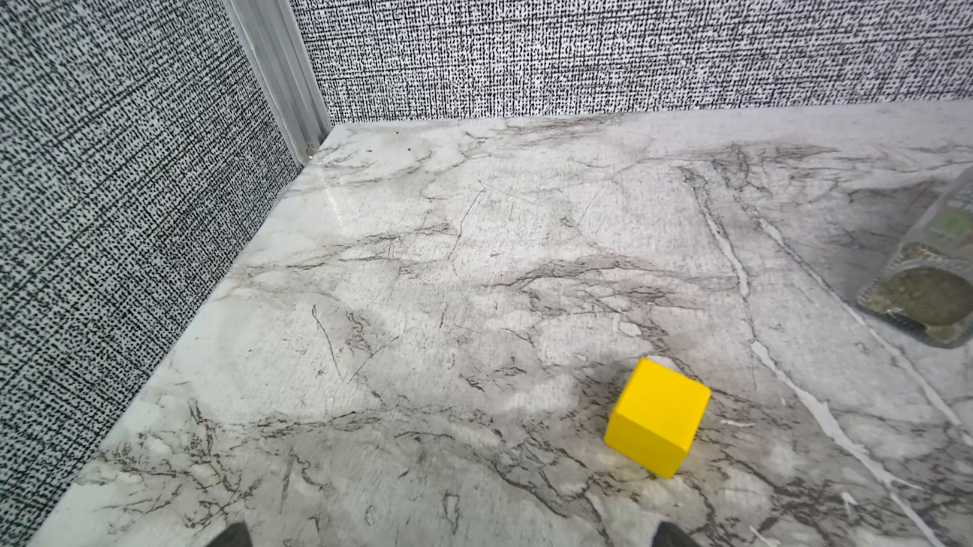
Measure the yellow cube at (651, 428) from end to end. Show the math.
True size ≈ 3.9 cm
Edge pixels: (636, 460), (679, 374)
Apparent size = √((679 − 636)² + (460 − 374)²) = 96 px
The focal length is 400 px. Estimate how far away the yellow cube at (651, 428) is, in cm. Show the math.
Depth = focal length × true size / apparent size = 400 × 3.9 / 96 = 16.2 cm
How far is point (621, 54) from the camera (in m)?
0.351
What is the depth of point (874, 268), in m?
0.219
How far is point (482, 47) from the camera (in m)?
0.373
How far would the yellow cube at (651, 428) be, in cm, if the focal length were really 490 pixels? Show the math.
Depth = focal length × true size / apparent size = 490 × 3.9 / 96 = 19.9 cm
